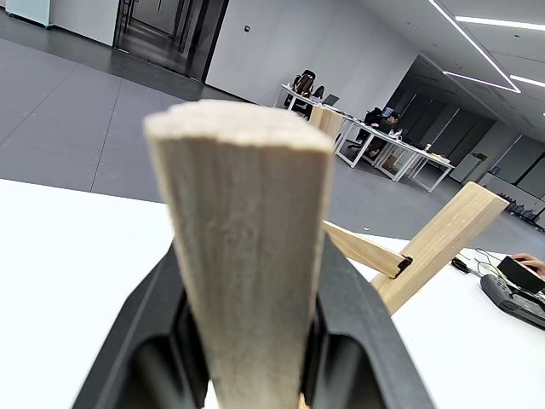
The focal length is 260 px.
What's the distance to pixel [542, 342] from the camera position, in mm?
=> 565 mm.
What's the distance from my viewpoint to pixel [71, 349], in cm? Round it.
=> Somewhere near 21 cm.
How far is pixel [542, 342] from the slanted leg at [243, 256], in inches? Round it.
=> Around 33 in, point to point.
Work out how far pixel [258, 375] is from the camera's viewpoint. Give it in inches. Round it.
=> Roughly 3 in from the viewpoint.
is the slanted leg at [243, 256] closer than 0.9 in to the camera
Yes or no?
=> No.
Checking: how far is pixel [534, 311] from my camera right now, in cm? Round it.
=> 62 cm from the camera.
